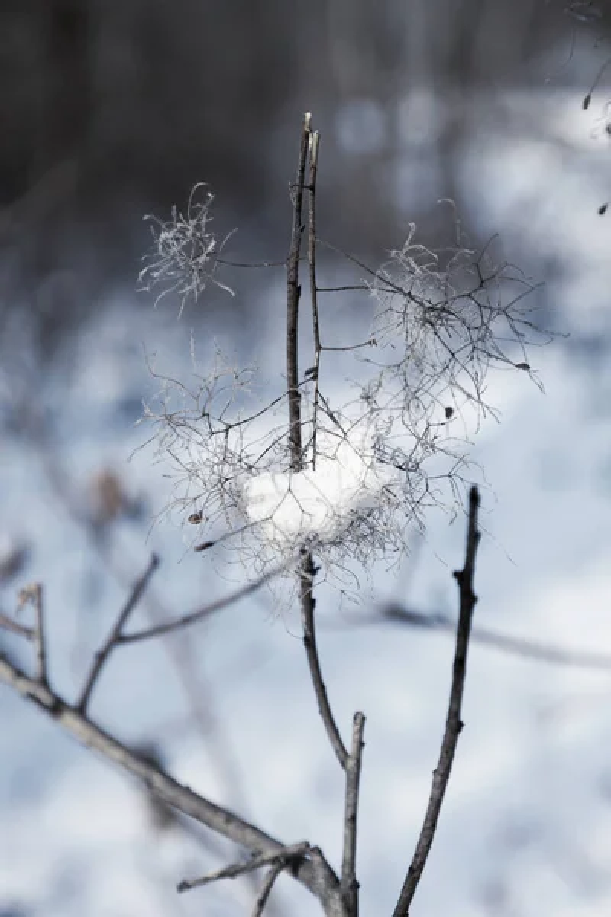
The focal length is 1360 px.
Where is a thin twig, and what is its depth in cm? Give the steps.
Location: (297, 411)
Opposite edges: (306, 118), (342, 764)
Span in the image = sqrt((342 - 306)^2 + (764 - 118)^2) = 647 px
Actual span: about 25.2 cm
Distance from the camera = focal length * actual span / span in the image = 1360 * 25.2 / 647 = 53.0 cm
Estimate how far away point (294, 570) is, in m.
0.547
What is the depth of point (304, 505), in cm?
53.5
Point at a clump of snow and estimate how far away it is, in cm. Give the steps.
Location: (320, 491)
Opposite edges: (258, 524), (378, 459)
Span in the image = sqrt((378 - 258)^2 + (524 - 459)^2) = 136 px
Actual span: about 5.3 cm
Distance from the camera = focal length * actual span / span in the image = 1360 * 5.3 / 136 = 53.0 cm
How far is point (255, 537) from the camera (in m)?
0.551
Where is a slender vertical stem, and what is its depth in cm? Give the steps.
Location: (313, 280)
Opposite edges: (313, 133), (313, 466)
Span in the image = 466 - 133 = 333 px
Actual span: about 11.7 cm
Distance from the camera = focal length * actual span / span in the image = 1360 * 11.7 / 333 = 47.8 cm
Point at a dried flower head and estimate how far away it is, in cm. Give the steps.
Location: (184, 251)
Opposite edges: (181, 314), (203, 185)
Span in the image = sqrt((203 - 181)^2 + (314 - 185)^2) = 131 px
Actual span: about 5.1 cm
Distance from the camera = focal length * actual span / span in the image = 1360 * 5.1 / 131 = 52.9 cm
